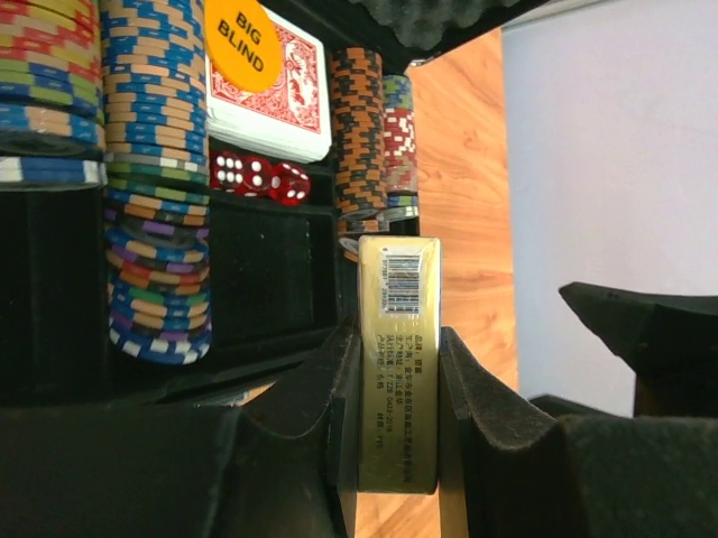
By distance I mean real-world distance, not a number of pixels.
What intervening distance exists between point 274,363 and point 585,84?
72.6 cm

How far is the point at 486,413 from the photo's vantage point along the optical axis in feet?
0.276

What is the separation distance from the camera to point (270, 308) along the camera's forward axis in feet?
0.917

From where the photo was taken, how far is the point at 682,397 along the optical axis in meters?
0.244

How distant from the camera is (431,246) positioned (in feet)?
0.400

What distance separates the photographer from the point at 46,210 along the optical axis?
0.601ft

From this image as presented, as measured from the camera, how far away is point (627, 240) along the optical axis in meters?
0.703

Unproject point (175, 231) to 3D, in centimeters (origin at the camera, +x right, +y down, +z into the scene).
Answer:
(-6.8, -1.4, 18.8)

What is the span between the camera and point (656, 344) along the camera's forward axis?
25.1 cm

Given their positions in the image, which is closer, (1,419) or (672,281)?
(1,419)

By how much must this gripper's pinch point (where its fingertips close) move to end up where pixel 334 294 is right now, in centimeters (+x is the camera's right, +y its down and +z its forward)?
(-2.8, -0.4, 15.7)

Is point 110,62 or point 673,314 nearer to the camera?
point 110,62

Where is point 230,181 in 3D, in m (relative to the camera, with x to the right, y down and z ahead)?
(-0.060, -0.041, 0.234)

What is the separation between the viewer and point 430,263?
0.121 metres

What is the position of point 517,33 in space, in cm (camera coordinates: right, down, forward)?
(26.8, -39.9, 79.5)

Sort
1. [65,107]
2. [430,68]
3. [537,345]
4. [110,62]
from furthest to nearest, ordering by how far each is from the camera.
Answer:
1. [537,345]
2. [430,68]
3. [110,62]
4. [65,107]

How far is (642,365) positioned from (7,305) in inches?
11.81

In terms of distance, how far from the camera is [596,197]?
72.7 centimetres

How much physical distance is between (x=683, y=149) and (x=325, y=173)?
0.621 metres

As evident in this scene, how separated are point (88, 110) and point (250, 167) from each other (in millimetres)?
90

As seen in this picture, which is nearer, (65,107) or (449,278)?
(65,107)

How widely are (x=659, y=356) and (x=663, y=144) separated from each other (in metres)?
0.558

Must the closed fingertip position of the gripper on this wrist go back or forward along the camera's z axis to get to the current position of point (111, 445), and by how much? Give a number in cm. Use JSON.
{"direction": "back", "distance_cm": 10.7}

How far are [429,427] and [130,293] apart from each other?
0.123m

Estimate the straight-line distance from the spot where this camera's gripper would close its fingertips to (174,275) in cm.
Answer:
9.4

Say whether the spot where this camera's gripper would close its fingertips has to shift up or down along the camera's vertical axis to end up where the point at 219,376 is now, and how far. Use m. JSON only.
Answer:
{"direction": "down", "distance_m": 0.025}

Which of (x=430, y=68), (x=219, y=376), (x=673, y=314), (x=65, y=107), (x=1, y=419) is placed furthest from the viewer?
(x=430, y=68)
